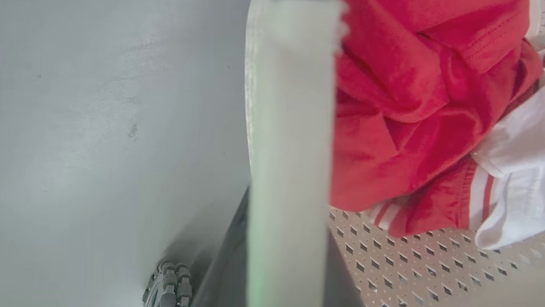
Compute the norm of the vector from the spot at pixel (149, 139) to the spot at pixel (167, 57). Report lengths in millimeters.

118mm

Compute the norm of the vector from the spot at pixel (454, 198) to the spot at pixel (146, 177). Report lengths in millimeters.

402mm

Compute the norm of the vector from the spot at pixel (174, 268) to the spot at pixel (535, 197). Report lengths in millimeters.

494mm

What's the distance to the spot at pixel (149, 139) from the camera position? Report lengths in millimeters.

412mm

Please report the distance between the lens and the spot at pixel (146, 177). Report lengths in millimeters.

434mm

